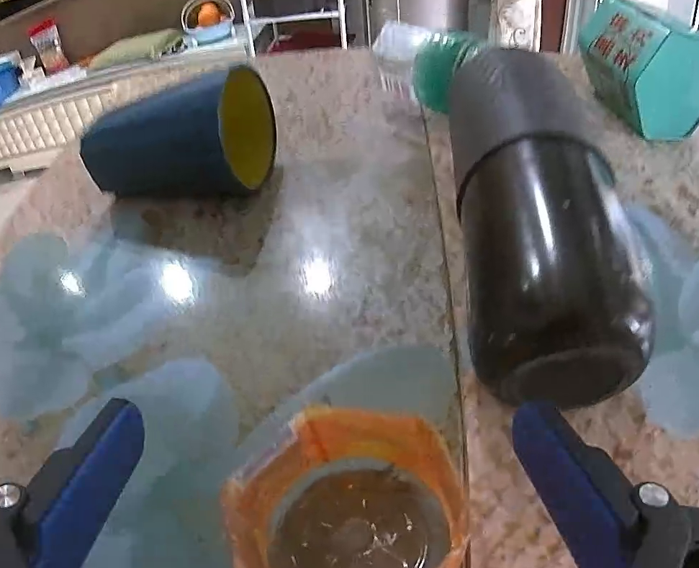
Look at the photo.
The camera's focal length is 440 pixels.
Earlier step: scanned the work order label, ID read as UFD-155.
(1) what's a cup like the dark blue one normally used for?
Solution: holding drinks
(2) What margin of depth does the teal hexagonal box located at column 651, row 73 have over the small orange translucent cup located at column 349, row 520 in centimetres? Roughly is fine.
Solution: About 10cm.
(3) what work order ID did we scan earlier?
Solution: The scanned work order ID was UFD-155.
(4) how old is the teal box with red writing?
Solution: Can't tell its age from a photo.
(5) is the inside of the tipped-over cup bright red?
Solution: No, the inside of that cup is yellow.
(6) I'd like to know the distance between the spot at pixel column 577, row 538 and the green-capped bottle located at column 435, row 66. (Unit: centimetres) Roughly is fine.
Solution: About 28cm.
